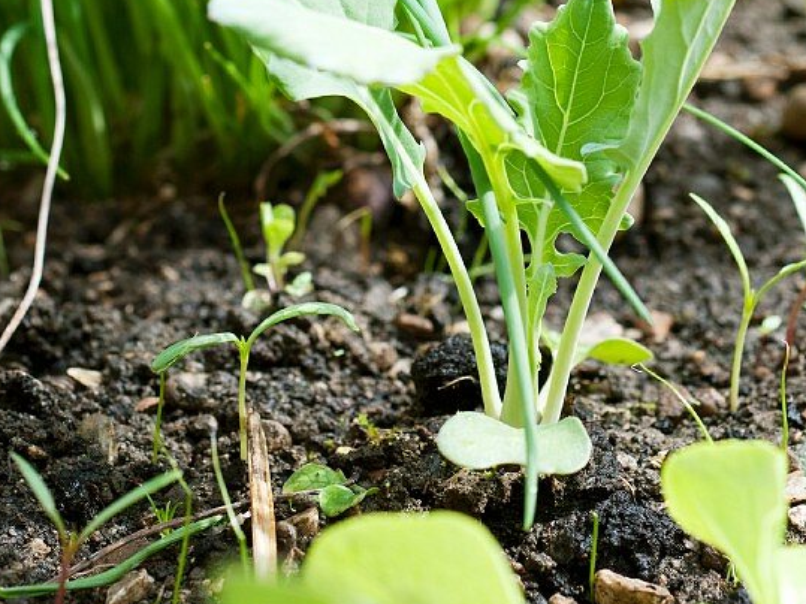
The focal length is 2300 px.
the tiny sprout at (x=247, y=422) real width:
3.0 centimeters
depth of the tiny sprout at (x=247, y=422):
33.3 centimeters
